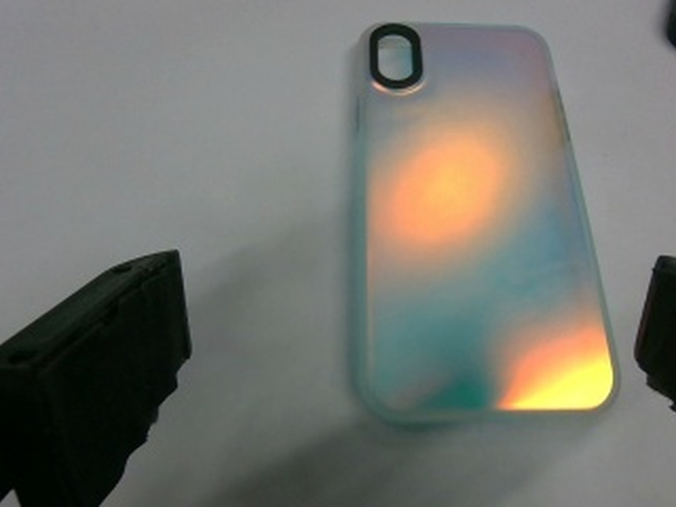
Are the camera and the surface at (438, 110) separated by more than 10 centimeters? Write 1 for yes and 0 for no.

1

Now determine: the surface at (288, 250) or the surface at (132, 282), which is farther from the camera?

The surface at (288, 250).

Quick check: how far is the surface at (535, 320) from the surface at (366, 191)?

6.9 centimeters.

